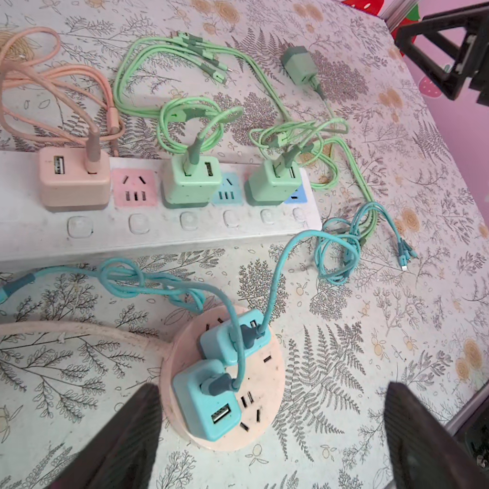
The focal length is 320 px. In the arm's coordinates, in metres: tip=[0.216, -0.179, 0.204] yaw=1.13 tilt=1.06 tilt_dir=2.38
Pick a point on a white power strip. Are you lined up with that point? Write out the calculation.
White power strip: at (29, 232)
Going straight down, the gripper lands at: (144, 407)
Offset right in the picture ≈ -0.101 m
Offset up in the picture ≈ 0.099 m
Picture right, in the arm's axes = (cos(yaw), sin(yaw)) = (cos(1.13), sin(1.13)) = (0.427, 0.904)
Picture up, in the arm's axes = (-sin(yaw), cos(yaw)) = (-0.904, 0.427)
Move = offset right * picture right + offset up * picture up = -0.101 * (0.427, 0.904) + 0.099 * (-0.904, 0.427) = (-0.133, -0.049) m
Goal = tip + move = (0.216, -0.179) + (-0.133, -0.049) = (0.083, -0.228) m
Length of the move = sqrt((-0.133)^2 + (-0.049)^2) = 0.142 m
Lined up (within 0.02 m)? 0.142 >= 0.02, so no
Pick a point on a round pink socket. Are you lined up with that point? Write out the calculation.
Round pink socket: at (272, 376)
Going straight down, the gripper lands at: (144, 407)
Offset right in the picture ≈ 0.095 m
Offset up in the picture ≈ 0.021 m
Picture right, in the arm's axes = (cos(yaw), sin(yaw)) = (cos(1.13), sin(1.13)) = (0.427, 0.904)
Picture up, in the arm's axes = (-sin(yaw), cos(yaw)) = (-0.904, 0.427)
Move = offset right * picture right + offset up * picture up = 0.095 * (0.427, 0.904) + 0.021 * (-0.904, 0.427) = (0.022, 0.095) m
Goal = tip + move = (0.216, -0.179) + (0.022, 0.095) = (0.238, -0.084) m
Length of the move = sqrt(0.022^2 + 0.095^2) = 0.098 m
Lined up (within 0.02 m)? 0.098 >= 0.02, so no
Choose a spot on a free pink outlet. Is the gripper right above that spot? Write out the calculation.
Free pink outlet: at (134, 186)
Going straight down, the gripper lands at: (144, 407)
Offset right in the picture ≈ -0.043 m
Offset up in the picture ≈ 0.153 m
Picture right, in the arm's axes = (cos(yaw), sin(yaw)) = (cos(1.13), sin(1.13)) = (0.427, 0.904)
Picture up, in the arm's axes = (-sin(yaw), cos(yaw)) = (-0.904, 0.427)
Move = offset right * picture right + offset up * picture up = -0.043 * (0.427, 0.904) + 0.153 * (-0.904, 0.427) = (-0.157, 0.026) m
Goal = tip + move = (0.216, -0.179) + (-0.157, 0.026) = (0.059, -0.153) m
Length of the move = sqrt((-0.157)^2 + 0.026^2) = 0.159 m
Lined up (within 0.02 m)? 0.159 >= 0.02, so no
